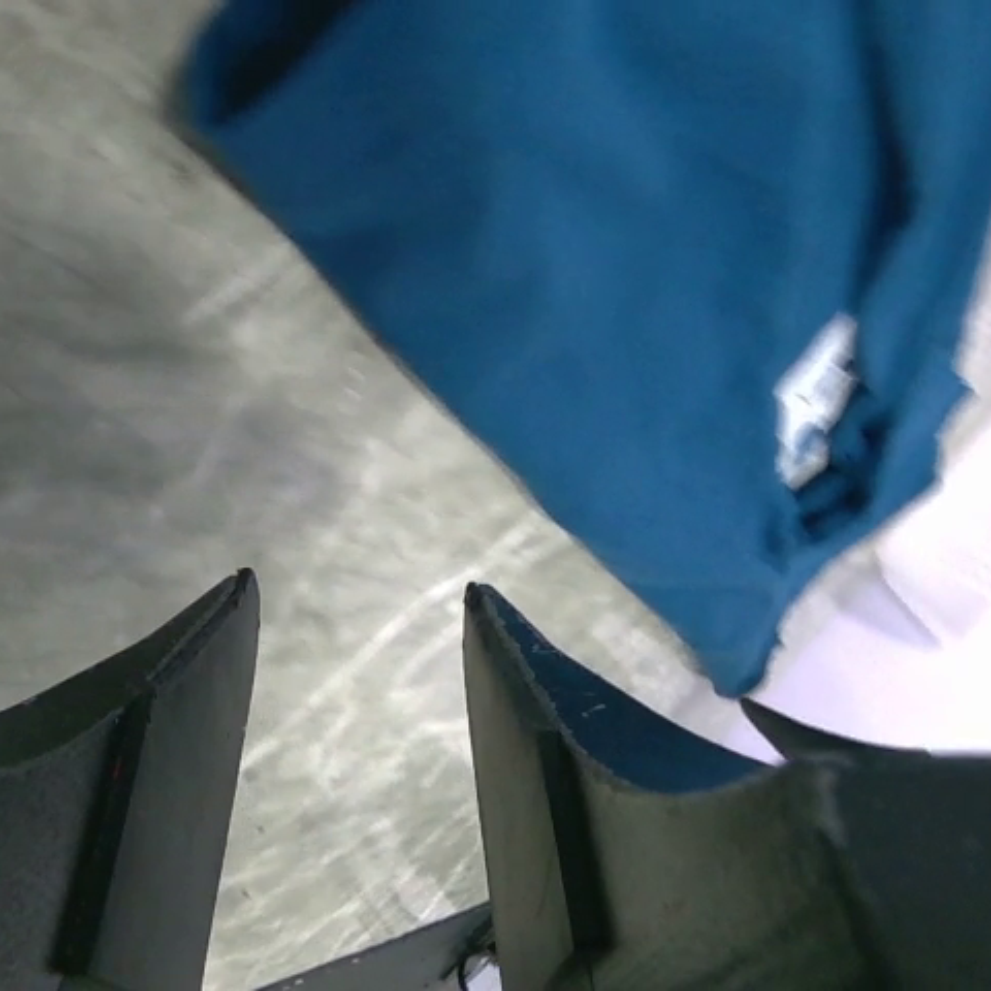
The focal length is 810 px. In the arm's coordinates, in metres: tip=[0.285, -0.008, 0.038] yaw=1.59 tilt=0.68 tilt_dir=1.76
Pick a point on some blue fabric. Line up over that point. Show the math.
Blue fabric: at (597, 211)
Where the gripper would land: (264, 497)
Gap right in the image ≈ 0.086 m
Gap up in the image ≈ 0.039 m
Image right, in the arm's axes = (cos(yaw), sin(yaw)) = (cos(1.59), sin(1.59)) = (-0.019, 1.000)
Image up, in the arm's axes = (-sin(yaw), cos(yaw)) = (-1.000, -0.019)
Move = gap right · image right + gap up · image up = 0.086 · (-0.019, 1.000) + 0.039 · (-1.000, -0.019) = (-0.041, 0.085) m
New position = tip + move = (0.285, -0.008) + (-0.041, 0.085) = (0.244, 0.077) m
Distance to move = √((-0.041)² + 0.085²) = 0.094 m
Lined up before the move (within 0.02 m)? 0.094 ≥ 0.02, so no
